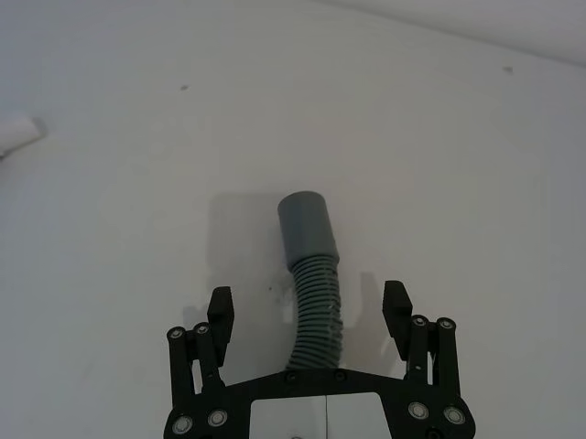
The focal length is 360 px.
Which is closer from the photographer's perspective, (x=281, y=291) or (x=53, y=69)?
(x=281, y=291)

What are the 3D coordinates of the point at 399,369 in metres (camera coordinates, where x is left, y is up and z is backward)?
(-0.057, -0.082, -0.195)

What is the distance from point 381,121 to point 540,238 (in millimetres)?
134

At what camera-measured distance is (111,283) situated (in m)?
0.205

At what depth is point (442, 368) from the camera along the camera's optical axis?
12.9 cm

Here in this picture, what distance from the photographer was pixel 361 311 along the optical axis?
20.7 centimetres

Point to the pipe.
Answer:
(307,224)

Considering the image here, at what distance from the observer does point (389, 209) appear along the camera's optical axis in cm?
23.7

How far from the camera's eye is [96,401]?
178 mm

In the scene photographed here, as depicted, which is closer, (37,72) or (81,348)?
(81,348)

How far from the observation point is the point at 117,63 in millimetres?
277

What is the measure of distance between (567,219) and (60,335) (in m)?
0.322

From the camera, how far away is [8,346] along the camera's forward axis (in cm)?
18.7

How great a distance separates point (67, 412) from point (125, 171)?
141 millimetres

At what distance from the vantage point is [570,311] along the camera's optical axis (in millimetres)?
216

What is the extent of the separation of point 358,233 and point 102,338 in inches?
6.23

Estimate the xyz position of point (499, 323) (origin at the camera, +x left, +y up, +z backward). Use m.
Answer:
(-0.120, -0.061, -0.210)
